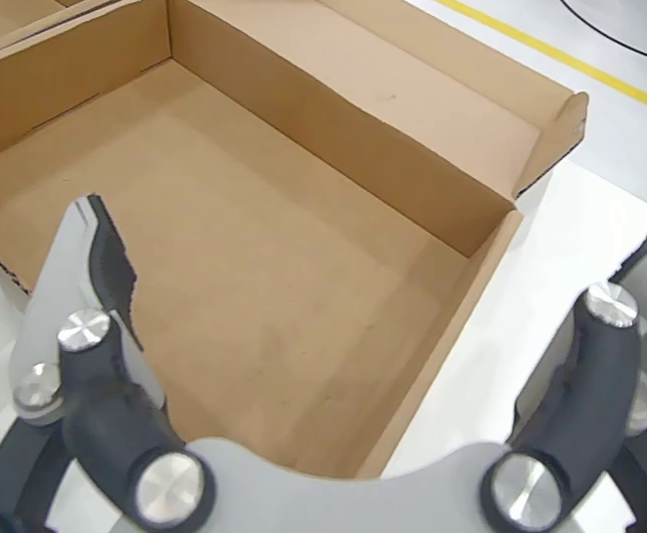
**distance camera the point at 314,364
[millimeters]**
It's 306 mm away.

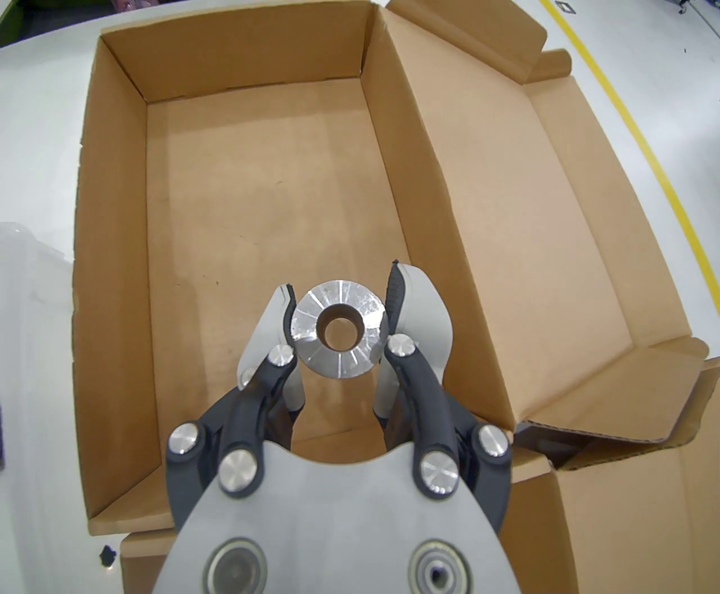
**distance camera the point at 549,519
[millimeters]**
It's 136 mm away.

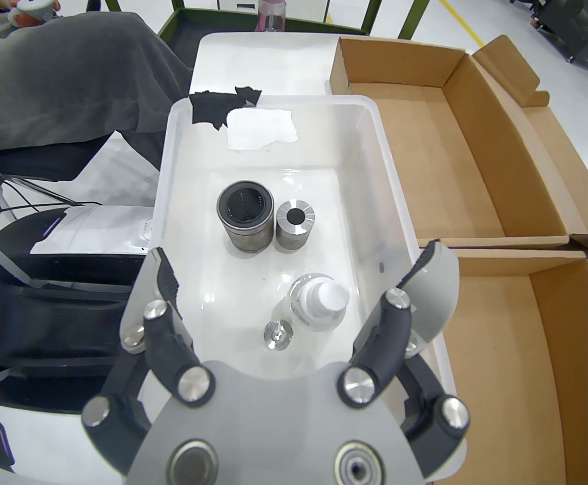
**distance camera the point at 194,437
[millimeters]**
It's 47 mm away.

